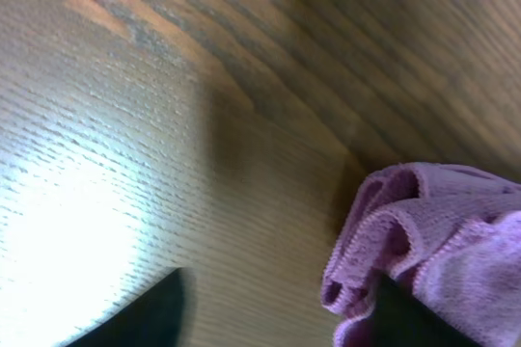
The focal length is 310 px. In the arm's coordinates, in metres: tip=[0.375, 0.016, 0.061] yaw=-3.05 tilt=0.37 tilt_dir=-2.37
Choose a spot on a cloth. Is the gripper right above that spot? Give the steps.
Cloth: at (465, 232)
Where the gripper would land: (234, 207)
Offset right in the image ≈ 0.084 m
Offset up in the image ≈ 0.003 m
Image right, in the arm's axes = (cos(yaw), sin(yaw)) = (cos(-3.05), sin(-3.05)) = (-0.996, -0.091)
Image up, in the arm's axes = (-sin(yaw), cos(yaw)) = (0.091, -0.996)
Move = offset right × image right + offset up × image up = 0.084 × (-0.996, -0.091) + 0.003 × (0.091, -0.996) = (-0.083, -0.011) m
Goal = tip + move = (0.375, 0.016) + (-0.083, -0.011) = (0.292, 0.005) m
Distance to move = √((-0.083)² + (-0.011)²) = 0.084 m
Lined up (within 0.02 m)? 0.084 ≥ 0.02, so no
